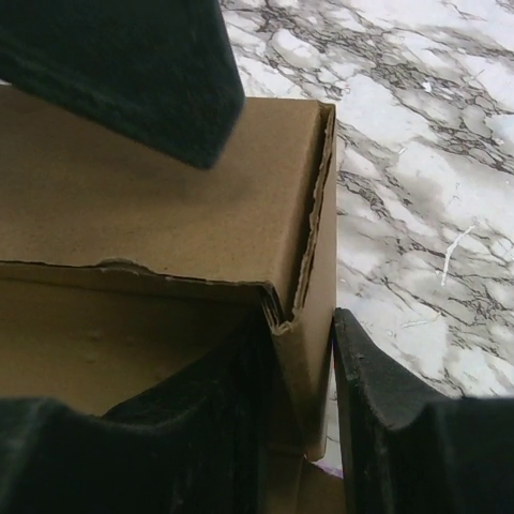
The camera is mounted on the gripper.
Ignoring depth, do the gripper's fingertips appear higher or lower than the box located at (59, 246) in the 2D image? lower
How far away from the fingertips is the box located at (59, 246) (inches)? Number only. 3
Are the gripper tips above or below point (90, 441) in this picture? above
